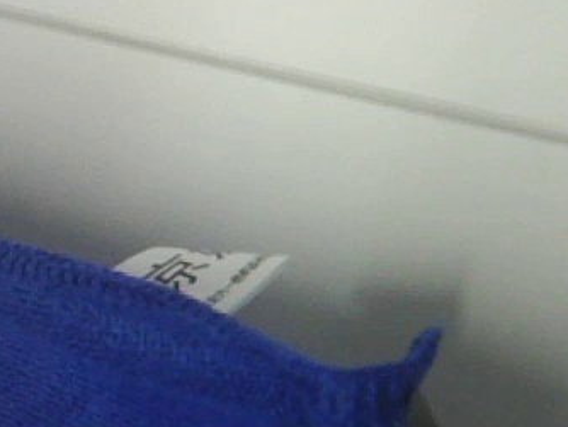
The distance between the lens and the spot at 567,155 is 18.3 centimetres.
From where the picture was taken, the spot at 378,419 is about 10.6 centimetres away.
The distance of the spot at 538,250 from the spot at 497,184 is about 1.8 centimetres.
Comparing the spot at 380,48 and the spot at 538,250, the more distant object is the spot at 380,48.
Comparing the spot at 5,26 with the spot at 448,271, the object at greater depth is the spot at 5,26.
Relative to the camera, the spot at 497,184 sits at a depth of 18.8 centimetres.
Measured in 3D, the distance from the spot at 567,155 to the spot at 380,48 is 5.6 centimetres.
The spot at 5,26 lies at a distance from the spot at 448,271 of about 16.4 centimetres.
